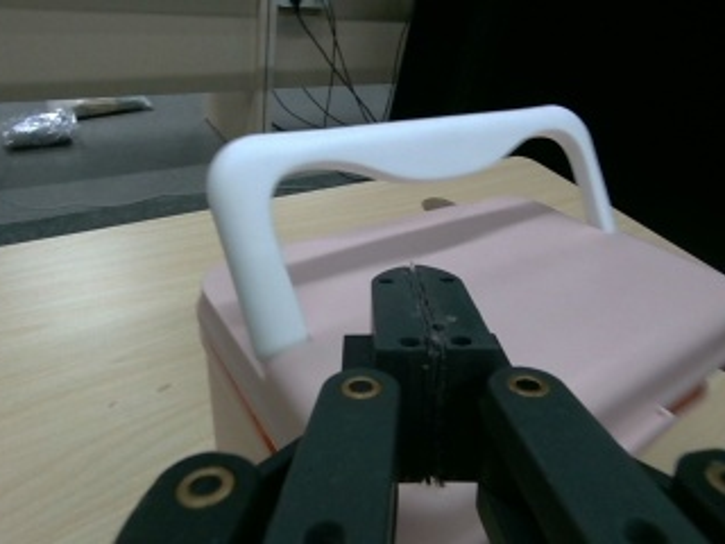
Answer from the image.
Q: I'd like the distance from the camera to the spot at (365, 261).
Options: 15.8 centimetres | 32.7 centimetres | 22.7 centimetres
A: 22.7 centimetres
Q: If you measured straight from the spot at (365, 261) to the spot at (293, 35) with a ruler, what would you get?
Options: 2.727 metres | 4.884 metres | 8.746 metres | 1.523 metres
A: 1.523 metres
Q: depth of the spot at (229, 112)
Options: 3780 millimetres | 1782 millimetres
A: 1782 millimetres
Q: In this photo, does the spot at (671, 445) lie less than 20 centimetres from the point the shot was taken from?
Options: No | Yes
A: No
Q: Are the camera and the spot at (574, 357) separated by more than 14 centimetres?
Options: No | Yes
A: Yes
